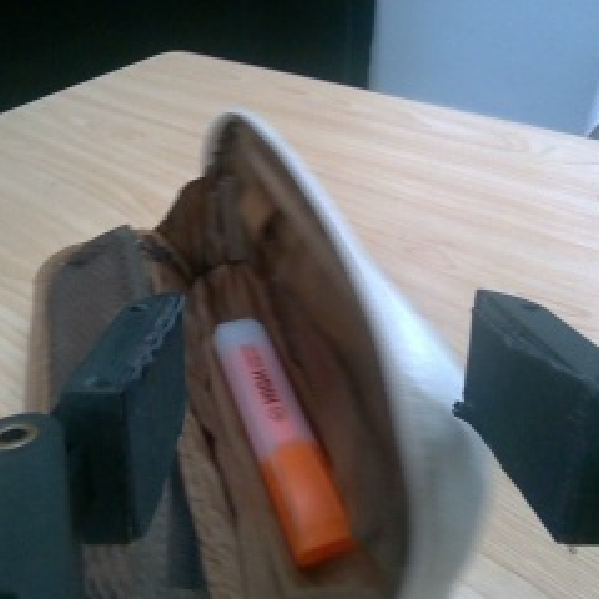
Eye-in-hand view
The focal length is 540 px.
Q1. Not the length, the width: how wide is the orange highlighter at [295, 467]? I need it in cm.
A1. 2.3 cm

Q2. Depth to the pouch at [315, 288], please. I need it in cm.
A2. That's 17.9 cm.

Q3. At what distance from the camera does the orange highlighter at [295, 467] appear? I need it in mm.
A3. Around 200 mm.

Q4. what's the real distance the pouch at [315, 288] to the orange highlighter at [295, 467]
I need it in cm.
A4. That's roughly 7.0 cm.

